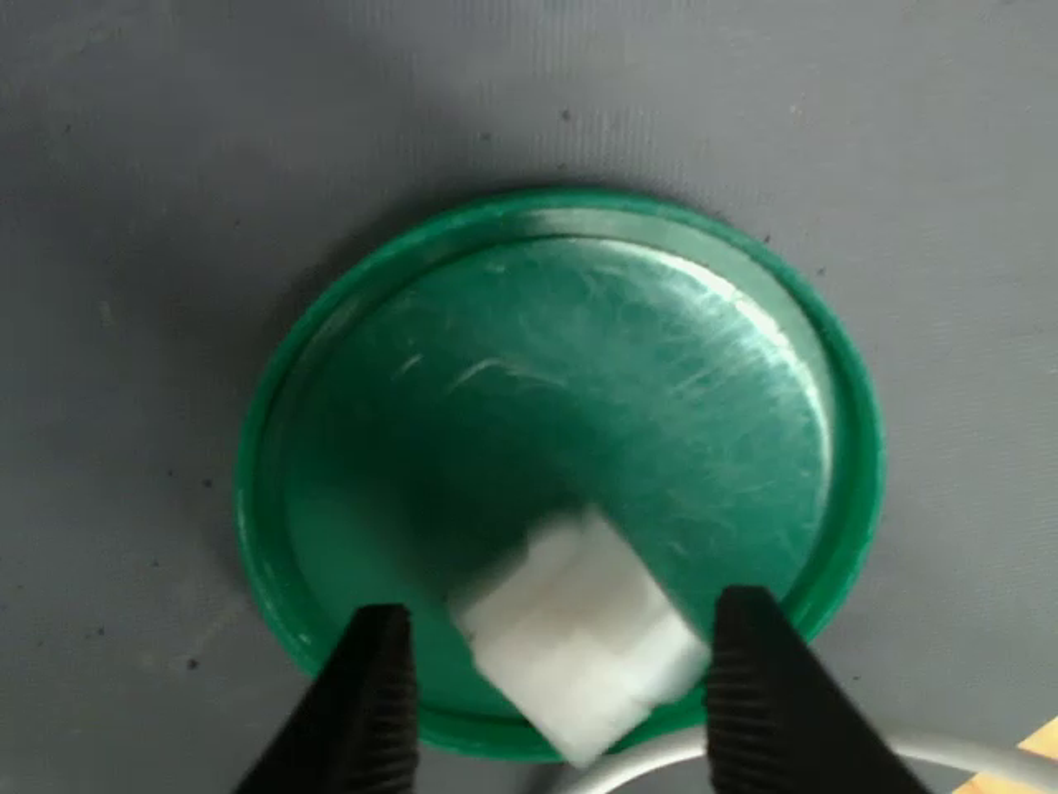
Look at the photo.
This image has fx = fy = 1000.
- What is the depth value of the white terminal at (581, 637)? Give it in cm. Roughly is fine.
- 14 cm
- What does the white terminal at (581, 637) measure across? Give it in cm. Roughly is fine.
- 3 cm
- Find the depth of the green lid at (546, 364). Give it in cm. Roughly is fine.
- 13 cm
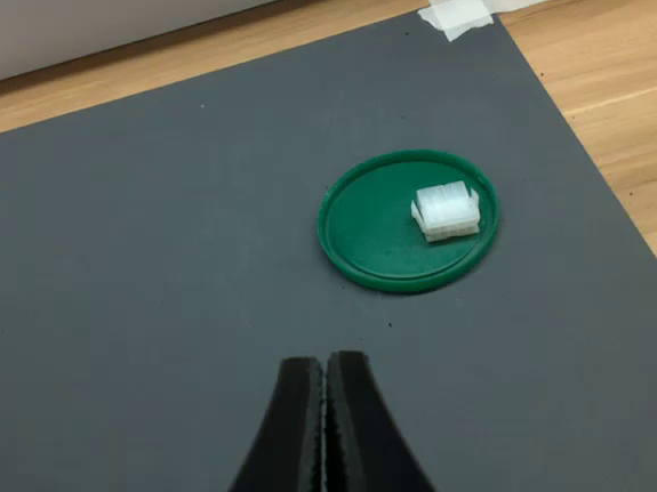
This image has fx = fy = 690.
- What is the depth value of the green lid at (366, 231)? Give it in cm. Roughly is fine.
- 34 cm
- What does the green lid at (366, 231) measure across? Give it in cm. Roughly is fine.
- 8 cm
- Find the depth of the white terminal at (447, 211). Give it in cm. Roughly is fine.
- 32 cm
